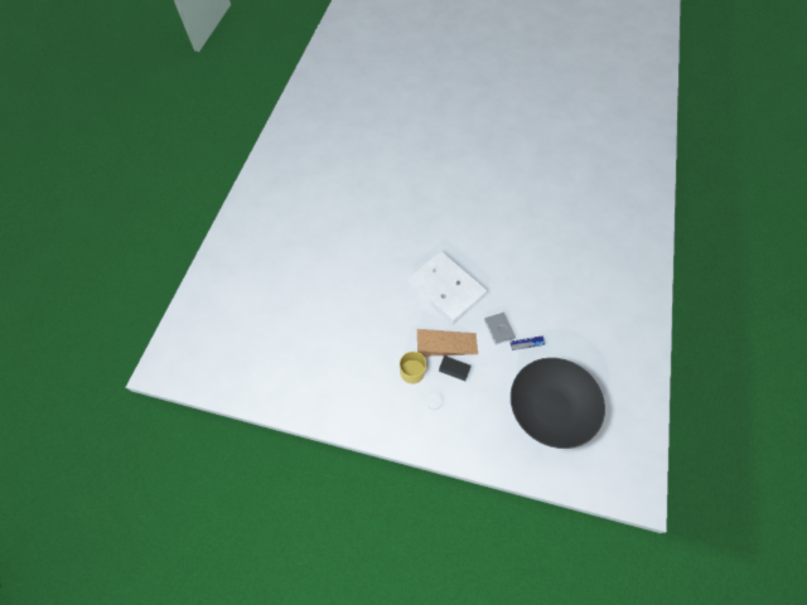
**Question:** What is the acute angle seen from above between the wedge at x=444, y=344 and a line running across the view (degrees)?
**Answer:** About 2 deg.

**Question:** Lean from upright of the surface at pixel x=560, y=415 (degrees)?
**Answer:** About 90 deg.

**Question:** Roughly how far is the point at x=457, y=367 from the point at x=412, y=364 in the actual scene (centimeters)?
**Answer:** About 9.5 centimeters.

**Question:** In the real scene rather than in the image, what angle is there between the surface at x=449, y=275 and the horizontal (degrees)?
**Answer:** About 1 deg.

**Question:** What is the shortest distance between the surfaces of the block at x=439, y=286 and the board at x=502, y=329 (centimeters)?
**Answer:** About 3.8 centimeters.

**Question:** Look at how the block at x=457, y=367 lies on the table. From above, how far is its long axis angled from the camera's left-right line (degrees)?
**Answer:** About 22 deg.

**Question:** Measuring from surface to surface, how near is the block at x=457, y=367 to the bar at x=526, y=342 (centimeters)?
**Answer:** About 10.2 centimeters.

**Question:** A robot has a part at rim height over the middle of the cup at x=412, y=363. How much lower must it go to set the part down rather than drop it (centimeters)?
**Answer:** About 4.4 centimeters.

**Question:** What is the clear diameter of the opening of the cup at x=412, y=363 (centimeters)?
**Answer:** About 5.3 centimeters.

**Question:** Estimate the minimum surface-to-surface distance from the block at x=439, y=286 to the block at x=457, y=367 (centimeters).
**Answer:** About 8.4 centimeters.

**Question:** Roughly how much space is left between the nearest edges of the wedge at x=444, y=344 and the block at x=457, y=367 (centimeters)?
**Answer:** About 0.8 centimeters.

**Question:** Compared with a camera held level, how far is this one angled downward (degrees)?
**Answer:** About 62 deg.

